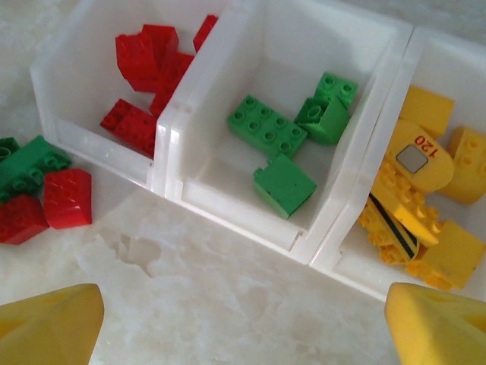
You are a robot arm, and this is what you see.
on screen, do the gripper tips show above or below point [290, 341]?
above

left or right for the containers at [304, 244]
right

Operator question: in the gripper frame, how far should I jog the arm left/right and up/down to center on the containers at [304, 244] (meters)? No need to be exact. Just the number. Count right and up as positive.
[0.04, -0.05]

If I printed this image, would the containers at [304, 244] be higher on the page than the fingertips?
yes

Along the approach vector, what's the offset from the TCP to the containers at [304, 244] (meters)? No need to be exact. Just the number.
0.10

